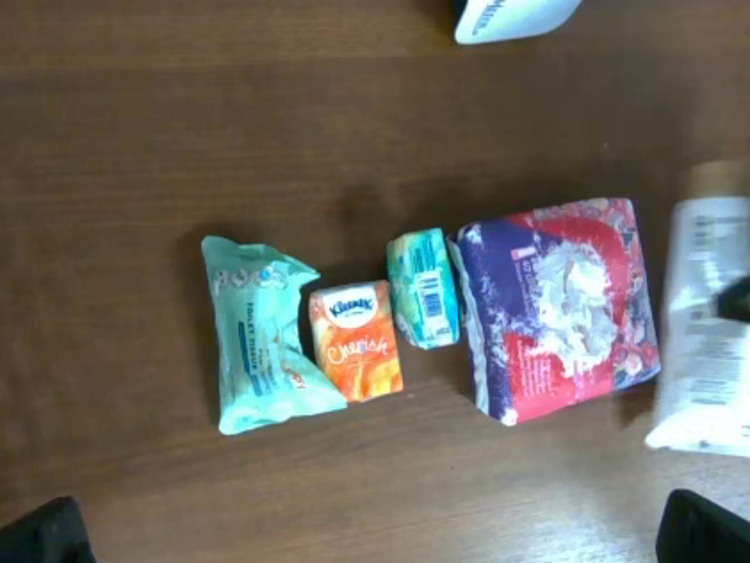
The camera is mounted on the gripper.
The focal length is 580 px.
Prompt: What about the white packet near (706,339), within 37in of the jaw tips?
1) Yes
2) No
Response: 1)

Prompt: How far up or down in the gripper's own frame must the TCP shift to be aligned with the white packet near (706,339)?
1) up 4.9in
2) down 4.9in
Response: 2)

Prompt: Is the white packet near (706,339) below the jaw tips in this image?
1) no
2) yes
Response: 1)

